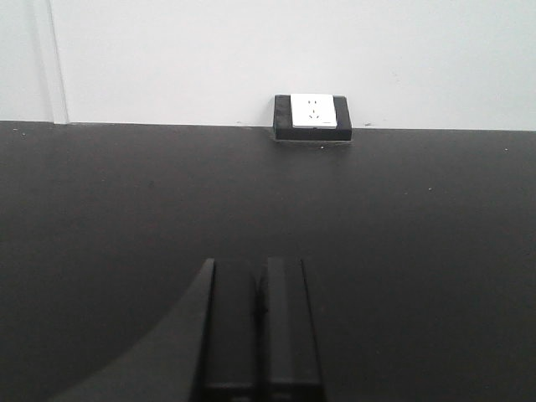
**Please work out how wide the outlet box near <313, 109> is. (Unit: centimeters) Just the number.**
8.4

**How far does the camera sit from the outlet box near <313, 109>? (Unit: centimeters) Just the number.**
80.5

